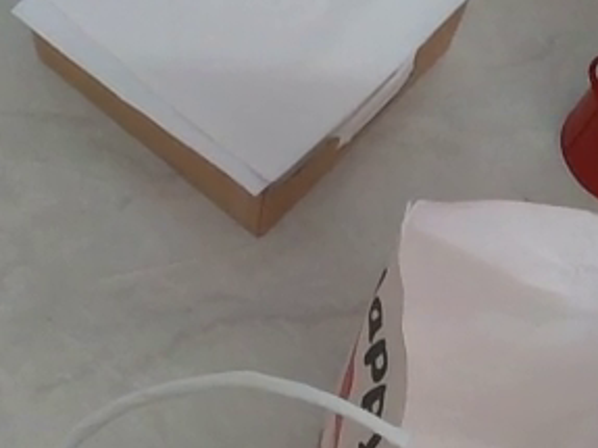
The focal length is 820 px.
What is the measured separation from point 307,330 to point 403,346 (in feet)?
0.91

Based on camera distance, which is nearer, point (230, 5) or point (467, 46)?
point (230, 5)

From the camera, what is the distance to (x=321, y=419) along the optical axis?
46.6 cm

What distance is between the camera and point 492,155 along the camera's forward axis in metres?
0.56

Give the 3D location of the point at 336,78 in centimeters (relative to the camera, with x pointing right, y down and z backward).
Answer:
(2.1, -8.7, -49.5)

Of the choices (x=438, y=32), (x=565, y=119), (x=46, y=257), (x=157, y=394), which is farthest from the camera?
(x=565, y=119)

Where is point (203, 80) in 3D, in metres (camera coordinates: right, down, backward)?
(-0.057, -0.085, -0.483)

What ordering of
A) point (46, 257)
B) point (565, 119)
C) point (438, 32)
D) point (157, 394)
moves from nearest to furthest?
1. point (157, 394)
2. point (46, 257)
3. point (438, 32)
4. point (565, 119)

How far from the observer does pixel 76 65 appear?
0.49 metres

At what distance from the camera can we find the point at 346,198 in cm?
53.0

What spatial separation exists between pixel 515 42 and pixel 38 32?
33.1 centimetres

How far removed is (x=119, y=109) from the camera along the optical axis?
1.651 ft

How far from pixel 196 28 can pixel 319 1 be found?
8.0 cm

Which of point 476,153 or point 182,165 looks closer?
point 182,165

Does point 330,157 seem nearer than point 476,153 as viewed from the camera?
Yes

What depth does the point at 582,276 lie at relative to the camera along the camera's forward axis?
254 mm

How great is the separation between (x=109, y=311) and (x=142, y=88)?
134 mm

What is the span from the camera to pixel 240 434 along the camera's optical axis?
457 mm

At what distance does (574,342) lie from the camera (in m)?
0.29

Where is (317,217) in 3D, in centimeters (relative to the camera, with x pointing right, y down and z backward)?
(1.1, -0.4, -52.2)

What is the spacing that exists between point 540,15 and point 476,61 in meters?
0.07

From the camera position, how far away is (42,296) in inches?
18.88

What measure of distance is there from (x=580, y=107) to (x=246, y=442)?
0.972 feet
